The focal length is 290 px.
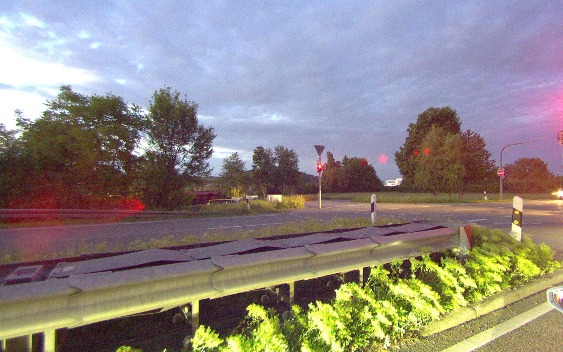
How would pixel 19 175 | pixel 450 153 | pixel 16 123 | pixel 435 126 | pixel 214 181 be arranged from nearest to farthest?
pixel 19 175 → pixel 16 123 → pixel 450 153 → pixel 435 126 → pixel 214 181

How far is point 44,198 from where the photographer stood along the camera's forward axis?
14.4 meters

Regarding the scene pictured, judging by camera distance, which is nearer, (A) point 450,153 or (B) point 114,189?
(B) point 114,189

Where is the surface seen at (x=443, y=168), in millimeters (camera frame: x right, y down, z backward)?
(18621, -1091, -33590)

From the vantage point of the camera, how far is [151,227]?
1075cm

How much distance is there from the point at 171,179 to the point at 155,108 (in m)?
4.03

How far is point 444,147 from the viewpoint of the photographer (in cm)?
3255

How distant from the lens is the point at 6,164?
46.3 feet

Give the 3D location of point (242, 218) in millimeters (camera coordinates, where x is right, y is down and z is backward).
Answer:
(-1973, 1845, -13699)

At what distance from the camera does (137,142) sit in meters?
15.2

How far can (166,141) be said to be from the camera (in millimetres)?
16402

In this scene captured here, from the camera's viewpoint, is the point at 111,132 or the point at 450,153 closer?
the point at 111,132

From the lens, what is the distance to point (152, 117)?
1691 centimetres

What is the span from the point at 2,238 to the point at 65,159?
819cm

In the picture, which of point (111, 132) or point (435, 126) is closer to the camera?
point (111, 132)

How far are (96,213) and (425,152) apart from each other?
3242 centimetres

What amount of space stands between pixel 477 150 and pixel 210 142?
111 ft

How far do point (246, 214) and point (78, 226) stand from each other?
7319 millimetres

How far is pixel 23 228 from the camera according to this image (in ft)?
35.1

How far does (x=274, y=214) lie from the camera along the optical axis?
1601 centimetres

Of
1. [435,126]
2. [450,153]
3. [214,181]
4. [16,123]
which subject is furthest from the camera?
[214,181]

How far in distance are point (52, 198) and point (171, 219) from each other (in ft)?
22.0

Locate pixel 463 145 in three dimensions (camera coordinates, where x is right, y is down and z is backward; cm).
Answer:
(2027, -359, -3263)
